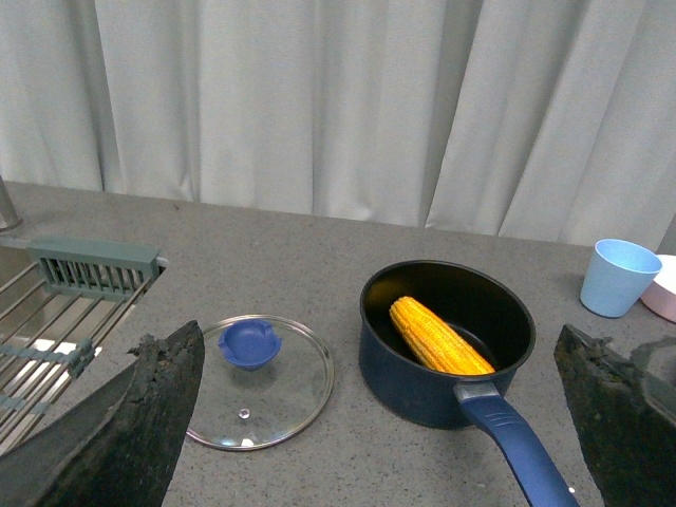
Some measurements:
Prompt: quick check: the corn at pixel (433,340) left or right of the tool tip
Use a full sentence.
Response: Measured against the claw, the corn at pixel (433,340) lies right.

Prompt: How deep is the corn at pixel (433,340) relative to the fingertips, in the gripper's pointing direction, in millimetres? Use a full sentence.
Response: In the pointing direction, the distance still to close between the jaws and the corn at pixel (433,340) is 234 mm.

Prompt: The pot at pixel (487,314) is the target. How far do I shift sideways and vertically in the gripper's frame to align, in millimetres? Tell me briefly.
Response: Go 156 mm right and 218 mm down.

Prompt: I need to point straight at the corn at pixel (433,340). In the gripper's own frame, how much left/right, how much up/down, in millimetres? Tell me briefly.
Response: Go 83 mm right and 204 mm down.

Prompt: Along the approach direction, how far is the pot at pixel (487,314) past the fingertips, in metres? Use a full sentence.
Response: Counting only the direction the gripper points, the pot at pixel (487,314) is ahead of the jaw tips by 0.294 m.

